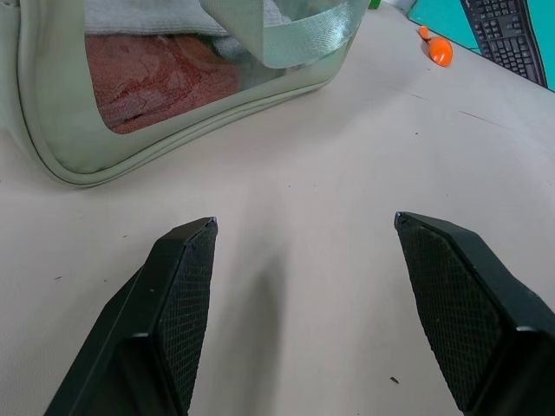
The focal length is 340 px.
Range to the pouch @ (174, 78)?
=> approx. 162 millimeters
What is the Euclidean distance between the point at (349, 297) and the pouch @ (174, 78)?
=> approx. 131 millimeters
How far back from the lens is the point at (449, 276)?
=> approx. 71 millimeters
